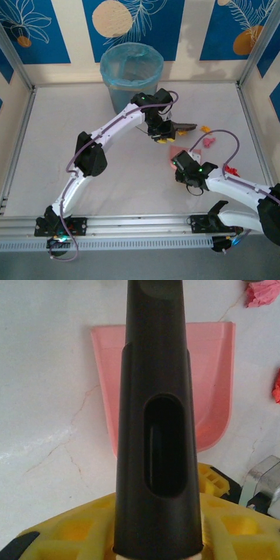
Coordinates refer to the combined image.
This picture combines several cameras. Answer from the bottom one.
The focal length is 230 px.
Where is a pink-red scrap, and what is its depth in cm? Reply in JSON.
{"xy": [263, 291], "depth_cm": 21.4}
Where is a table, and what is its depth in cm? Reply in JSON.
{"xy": [27, 396], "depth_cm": 16.4}
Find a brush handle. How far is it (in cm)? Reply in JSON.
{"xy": [155, 426], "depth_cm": 8.0}
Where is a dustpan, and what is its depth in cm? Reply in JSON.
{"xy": [216, 379], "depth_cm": 25.3}
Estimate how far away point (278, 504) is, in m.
0.15
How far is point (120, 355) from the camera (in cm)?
18.5
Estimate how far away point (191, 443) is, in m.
0.07
